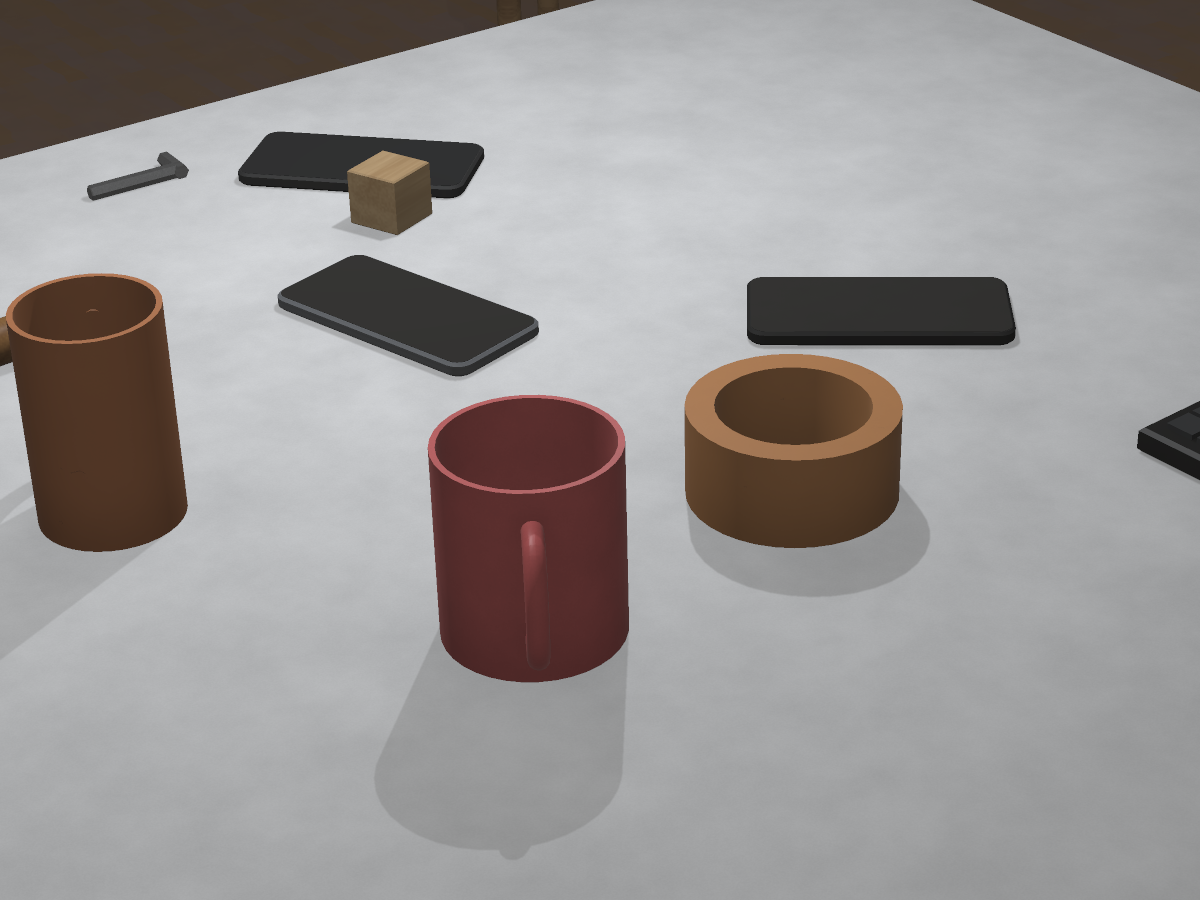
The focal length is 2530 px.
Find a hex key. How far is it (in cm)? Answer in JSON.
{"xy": [140, 178], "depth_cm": 156.3}
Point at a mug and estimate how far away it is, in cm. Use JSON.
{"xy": [98, 411], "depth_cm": 116.6}
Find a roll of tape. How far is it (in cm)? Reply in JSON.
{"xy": [793, 477], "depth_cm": 117.3}
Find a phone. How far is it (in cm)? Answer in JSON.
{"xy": [879, 311], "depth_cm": 138.2}
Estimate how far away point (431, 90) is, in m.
1.69
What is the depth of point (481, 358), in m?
1.35
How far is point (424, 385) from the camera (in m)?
1.34
